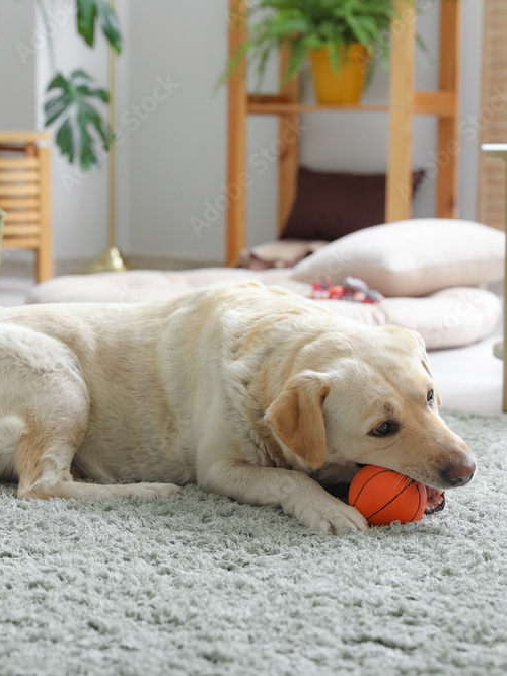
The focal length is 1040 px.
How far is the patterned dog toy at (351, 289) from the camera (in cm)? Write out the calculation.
Endpoints: (311, 290), (384, 297)
Actual span ~ 24.8 cm
Span in the image = sqrt((384 - 311)**2 + (297 - 290)**2) = 73 px
Depth = focal length * actual span / span in the image = 1040 * 24.8 / 73 = 353.3 cm
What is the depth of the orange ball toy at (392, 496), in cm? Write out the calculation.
Endpoints: (348, 496), (426, 496)
Actual span ~ 12.7 cm
Span in the image = 426 - 348 = 78 px
Depth = focal length * actual span / span in the image = 1040 * 12.7 / 78 = 169.3 cm
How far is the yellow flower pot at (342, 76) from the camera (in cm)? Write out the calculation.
Endpoints: (353, 42), (353, 104)
Actual span ~ 28.6 cm
Span in the image = 104 - 42 = 62 px
Depth = focal length * actual span / span in the image = 1040 * 28.6 / 62 = 479.7 cm
